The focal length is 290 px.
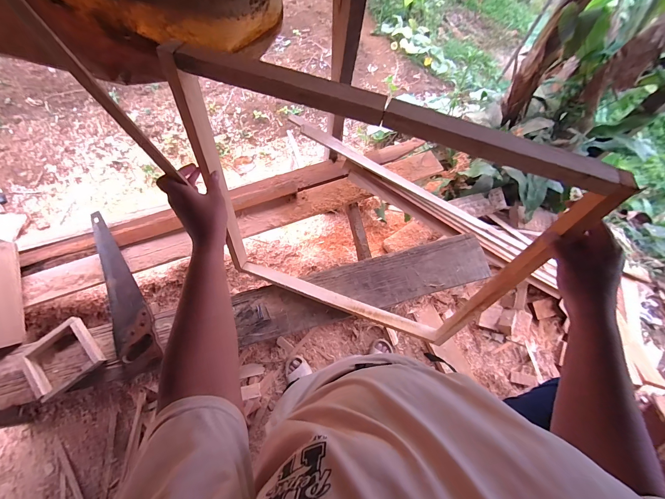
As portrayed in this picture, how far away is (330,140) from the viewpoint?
0.853 m

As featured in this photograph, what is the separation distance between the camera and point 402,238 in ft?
4.668

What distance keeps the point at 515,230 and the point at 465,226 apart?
22.20 inches

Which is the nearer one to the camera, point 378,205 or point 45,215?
point 378,205

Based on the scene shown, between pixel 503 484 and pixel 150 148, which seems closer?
pixel 503 484

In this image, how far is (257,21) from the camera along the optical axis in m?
0.614

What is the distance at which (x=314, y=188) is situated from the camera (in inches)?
38.92

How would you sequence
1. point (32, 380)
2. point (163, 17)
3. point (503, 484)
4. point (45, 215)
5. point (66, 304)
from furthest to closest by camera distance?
point (45, 215) > point (66, 304) > point (32, 380) > point (163, 17) > point (503, 484)

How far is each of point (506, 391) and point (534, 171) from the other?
52.15 inches

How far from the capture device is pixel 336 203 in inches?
38.12

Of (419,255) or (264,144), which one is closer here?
(419,255)

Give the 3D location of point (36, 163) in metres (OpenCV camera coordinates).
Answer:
(-2.066, -0.598, 2.016)

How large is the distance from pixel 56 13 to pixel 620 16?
2042 millimetres

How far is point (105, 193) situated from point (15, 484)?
168.7 cm

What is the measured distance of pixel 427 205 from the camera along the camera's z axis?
104.6 cm

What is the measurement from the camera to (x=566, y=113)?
4.746 feet

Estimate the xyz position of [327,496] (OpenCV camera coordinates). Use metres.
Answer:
(-0.003, 0.167, 0.195)

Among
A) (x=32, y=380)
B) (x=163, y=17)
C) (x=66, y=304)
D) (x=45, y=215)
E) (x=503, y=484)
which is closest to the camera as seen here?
(x=503, y=484)

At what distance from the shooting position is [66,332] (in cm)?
77.2

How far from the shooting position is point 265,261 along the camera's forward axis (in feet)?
4.374

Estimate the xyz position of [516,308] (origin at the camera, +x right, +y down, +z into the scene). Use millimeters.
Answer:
(889, 283, 1386)

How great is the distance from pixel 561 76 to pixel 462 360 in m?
1.421

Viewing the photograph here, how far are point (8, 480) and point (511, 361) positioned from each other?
2.233 meters
